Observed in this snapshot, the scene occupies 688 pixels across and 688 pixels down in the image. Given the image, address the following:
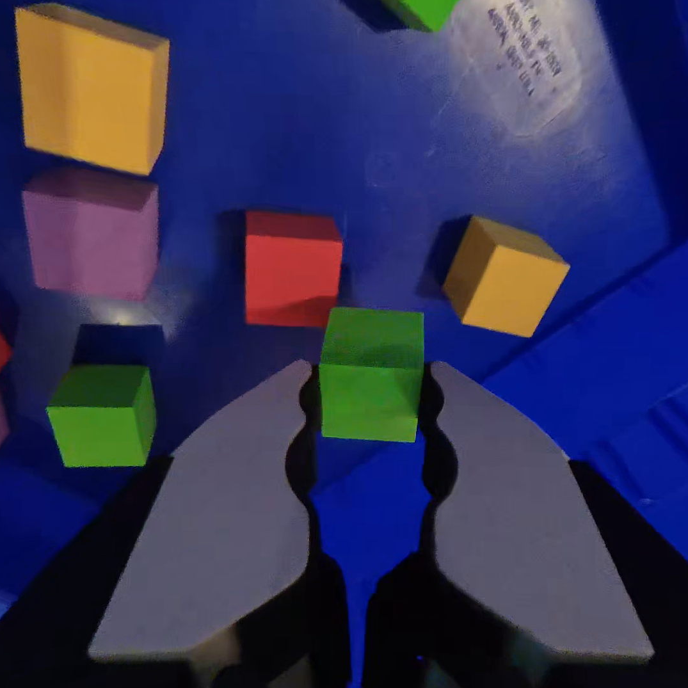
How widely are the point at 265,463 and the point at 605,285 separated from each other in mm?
153

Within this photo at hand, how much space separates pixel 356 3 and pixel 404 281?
0.251 ft

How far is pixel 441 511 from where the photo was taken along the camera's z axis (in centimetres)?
8.0

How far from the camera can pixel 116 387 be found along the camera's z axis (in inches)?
6.71

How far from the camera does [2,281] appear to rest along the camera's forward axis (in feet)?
0.537

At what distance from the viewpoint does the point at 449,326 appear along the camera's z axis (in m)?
0.189

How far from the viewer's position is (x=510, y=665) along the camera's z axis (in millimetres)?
61

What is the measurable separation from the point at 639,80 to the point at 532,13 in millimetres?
39

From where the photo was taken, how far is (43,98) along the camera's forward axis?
119mm

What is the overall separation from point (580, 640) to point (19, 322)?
7.00 inches

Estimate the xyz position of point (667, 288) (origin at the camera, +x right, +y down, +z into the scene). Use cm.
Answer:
(11.3, -1.8, 17.6)

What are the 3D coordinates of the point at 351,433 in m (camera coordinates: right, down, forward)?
(0.002, 0.024, 0.135)

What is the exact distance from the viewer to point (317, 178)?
158 mm

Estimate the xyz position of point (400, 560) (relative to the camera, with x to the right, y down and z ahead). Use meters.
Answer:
(0.021, 0.080, 0.179)

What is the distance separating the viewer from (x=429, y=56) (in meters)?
0.146

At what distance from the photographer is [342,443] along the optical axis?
0.699ft
